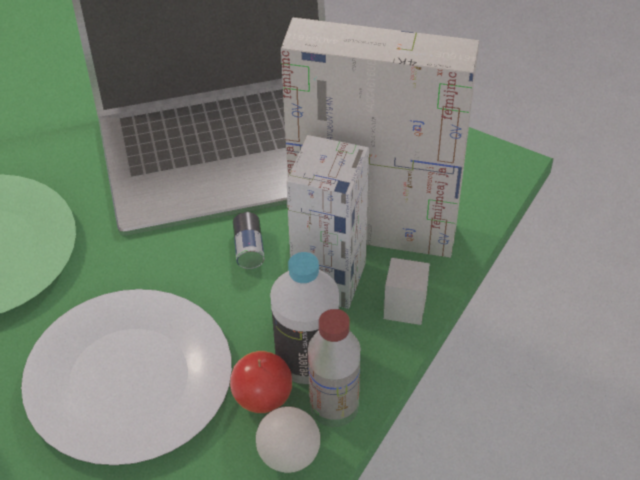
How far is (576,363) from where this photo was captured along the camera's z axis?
2168mm

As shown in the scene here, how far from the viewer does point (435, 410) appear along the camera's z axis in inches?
82.64

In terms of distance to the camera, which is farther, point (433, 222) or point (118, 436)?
point (433, 222)

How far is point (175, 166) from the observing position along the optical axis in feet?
4.42

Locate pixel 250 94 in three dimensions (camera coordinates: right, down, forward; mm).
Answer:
(-94, -197, 1436)

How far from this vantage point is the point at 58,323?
46.65 inches

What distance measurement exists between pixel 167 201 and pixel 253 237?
0.14m

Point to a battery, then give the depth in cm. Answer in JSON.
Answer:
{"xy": [248, 240], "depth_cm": 123.7}

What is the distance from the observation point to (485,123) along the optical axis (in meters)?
2.64

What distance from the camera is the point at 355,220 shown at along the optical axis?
1.13m

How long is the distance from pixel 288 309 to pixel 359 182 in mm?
154

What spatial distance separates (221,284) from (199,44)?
343 millimetres

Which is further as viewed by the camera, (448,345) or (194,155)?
(448,345)

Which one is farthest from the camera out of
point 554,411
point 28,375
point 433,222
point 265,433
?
point 554,411

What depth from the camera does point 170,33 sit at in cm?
136.5

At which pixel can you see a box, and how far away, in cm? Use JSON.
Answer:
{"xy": [330, 209], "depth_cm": 109.2}

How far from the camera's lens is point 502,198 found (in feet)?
4.33

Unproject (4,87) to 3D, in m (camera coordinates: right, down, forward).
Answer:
(-0.438, -0.212, 1.470)

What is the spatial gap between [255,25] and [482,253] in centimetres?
42.6
